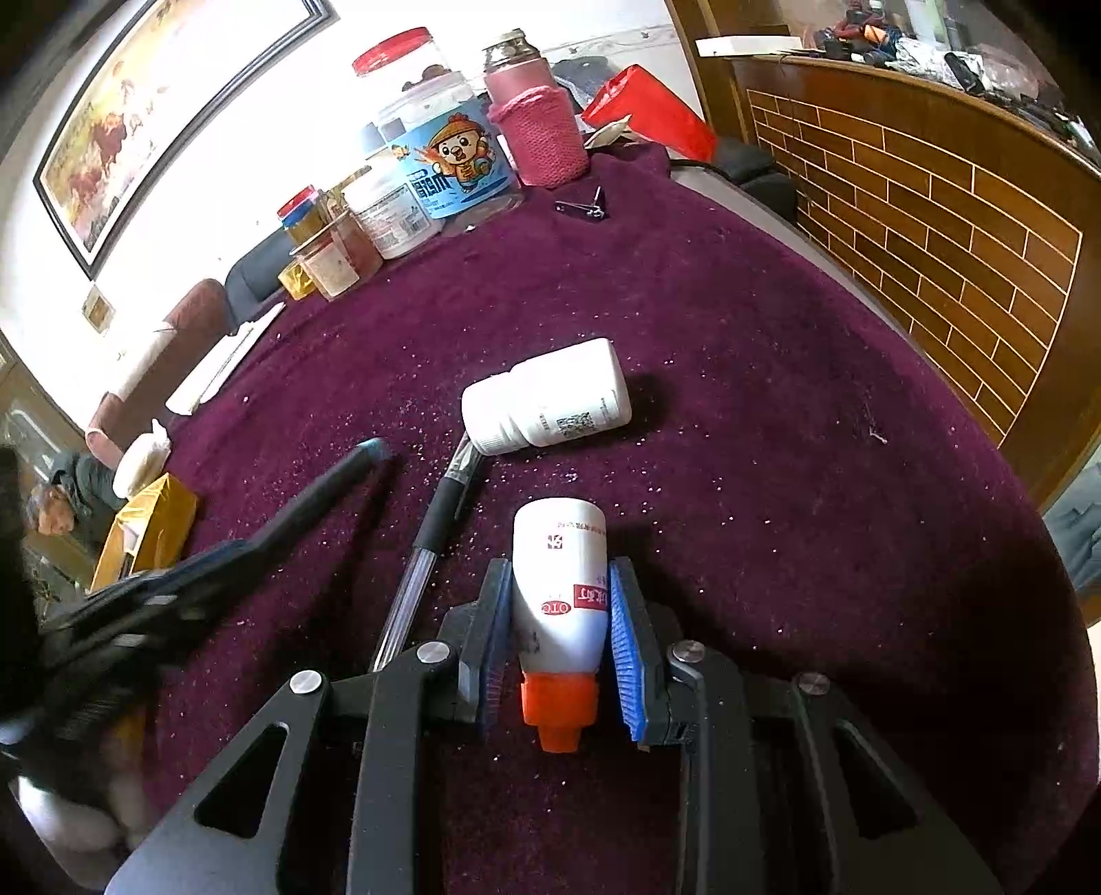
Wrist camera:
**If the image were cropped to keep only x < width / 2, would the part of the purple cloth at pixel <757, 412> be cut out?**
yes

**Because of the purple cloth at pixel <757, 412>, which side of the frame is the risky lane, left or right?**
right

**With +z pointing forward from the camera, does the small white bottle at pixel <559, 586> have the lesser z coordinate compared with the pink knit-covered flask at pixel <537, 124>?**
yes

